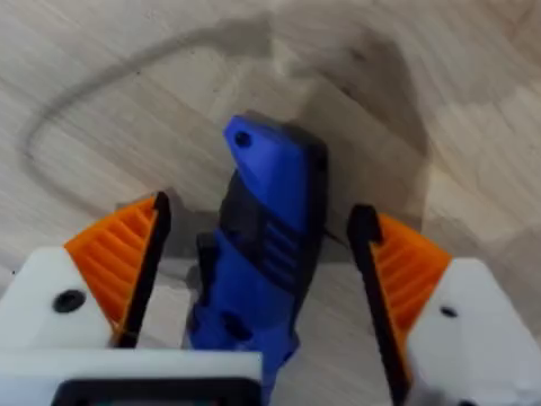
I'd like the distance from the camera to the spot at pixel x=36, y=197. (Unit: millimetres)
202 mm
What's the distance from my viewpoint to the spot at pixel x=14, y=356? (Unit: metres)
0.117 m
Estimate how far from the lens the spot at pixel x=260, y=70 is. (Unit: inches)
7.0 in
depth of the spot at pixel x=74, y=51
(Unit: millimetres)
175 mm
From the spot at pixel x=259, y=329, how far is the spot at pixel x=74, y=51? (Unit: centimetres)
14.6 cm
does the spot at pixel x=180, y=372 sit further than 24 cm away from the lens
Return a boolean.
false
